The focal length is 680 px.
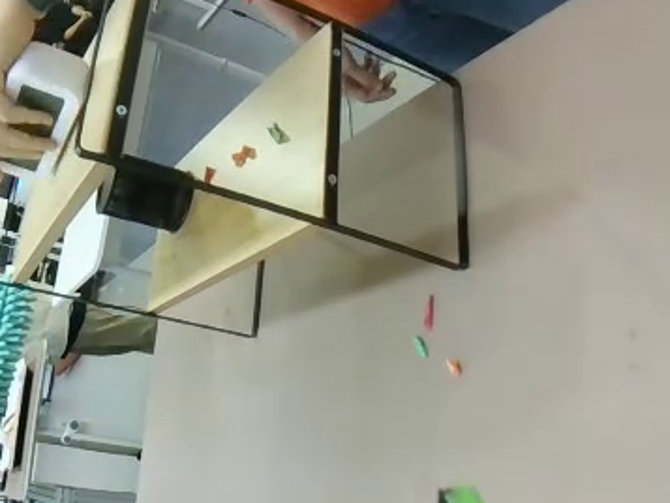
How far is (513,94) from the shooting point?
61.6cm

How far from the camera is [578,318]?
498mm

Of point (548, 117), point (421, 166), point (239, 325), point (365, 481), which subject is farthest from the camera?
point (239, 325)

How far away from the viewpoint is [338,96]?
0.579m

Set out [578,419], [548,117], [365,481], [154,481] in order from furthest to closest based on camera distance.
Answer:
[154,481], [365,481], [548,117], [578,419]

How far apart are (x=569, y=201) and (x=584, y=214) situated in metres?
0.020

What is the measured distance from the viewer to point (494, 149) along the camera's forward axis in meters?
0.623

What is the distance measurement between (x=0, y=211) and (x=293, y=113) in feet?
15.708

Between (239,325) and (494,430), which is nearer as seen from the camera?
(494,430)

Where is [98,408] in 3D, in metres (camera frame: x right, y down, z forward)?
(-1.103, 0.732, 2.961)

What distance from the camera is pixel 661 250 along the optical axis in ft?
1.473

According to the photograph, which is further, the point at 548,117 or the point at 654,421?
the point at 548,117

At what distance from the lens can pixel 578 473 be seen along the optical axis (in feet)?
1.497

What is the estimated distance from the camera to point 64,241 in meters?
2.264

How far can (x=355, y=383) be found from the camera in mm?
706

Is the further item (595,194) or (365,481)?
(365,481)

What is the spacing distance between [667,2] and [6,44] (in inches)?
21.92

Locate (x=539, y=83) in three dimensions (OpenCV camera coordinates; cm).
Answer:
(19.0, -15.5, 59.0)

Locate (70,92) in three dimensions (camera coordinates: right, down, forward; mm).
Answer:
(-224, -141, 540)

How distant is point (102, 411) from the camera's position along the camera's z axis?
297.2 cm

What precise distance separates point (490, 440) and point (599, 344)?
12.6 cm

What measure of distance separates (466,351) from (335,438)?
20.6cm

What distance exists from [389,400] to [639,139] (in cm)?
34.3
